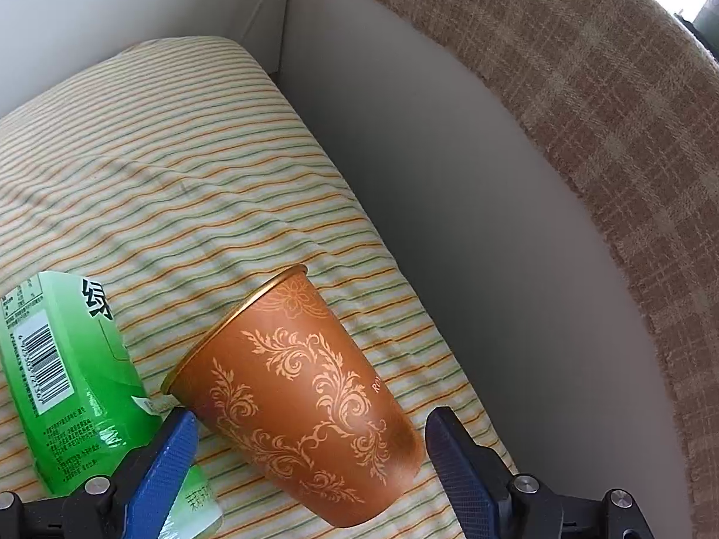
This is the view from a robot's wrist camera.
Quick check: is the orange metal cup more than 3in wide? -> No.
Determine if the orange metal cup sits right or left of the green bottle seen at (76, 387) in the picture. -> right
